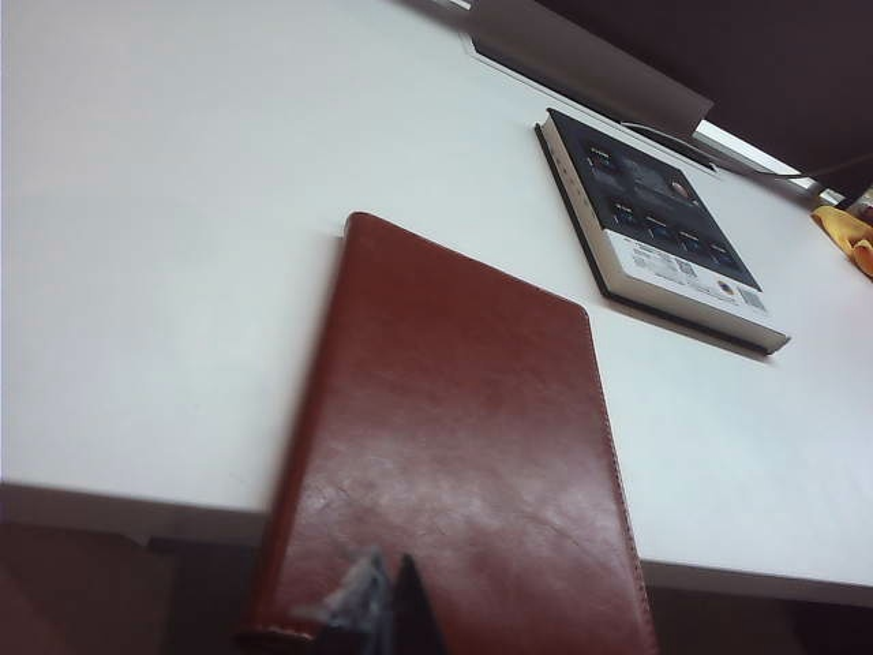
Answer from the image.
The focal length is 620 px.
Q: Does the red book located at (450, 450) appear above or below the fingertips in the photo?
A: Above.
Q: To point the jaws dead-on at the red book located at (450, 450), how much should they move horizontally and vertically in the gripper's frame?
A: Right 0.9 cm, then down 8.1 cm.
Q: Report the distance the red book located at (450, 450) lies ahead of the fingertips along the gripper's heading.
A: About 12.6 cm.
